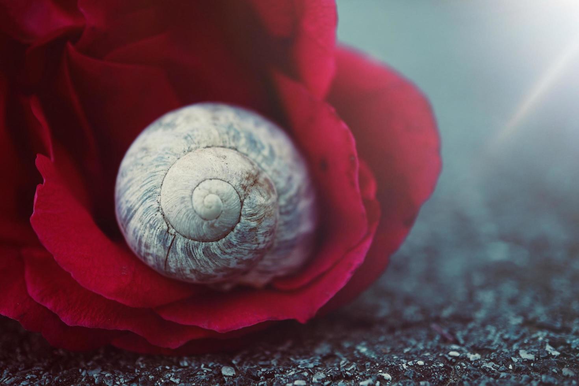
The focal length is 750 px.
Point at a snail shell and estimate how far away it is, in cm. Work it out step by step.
Pixel: (215, 197)
Edges: (121, 164), (312, 231)
Apparent size = √((312 - 121)² + (231 - 164)²) = 202 px
Physical size ≈ 2.9 cm
Distance = focal length · physical size / apparent size = 750 · 2.9 / 202 = 10.8 cm
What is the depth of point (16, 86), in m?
0.11
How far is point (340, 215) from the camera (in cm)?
11.5
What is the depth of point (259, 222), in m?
0.11
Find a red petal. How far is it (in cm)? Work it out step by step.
Pixel: (386, 150)
Edges: (381, 65), (381, 271)
Apparent size = 271 - 65 = 206 px
Physical size ≈ 3.4 cm
Distance = focal length · physical size / apparent size = 750 · 3.4 / 206 = 12.4 cm
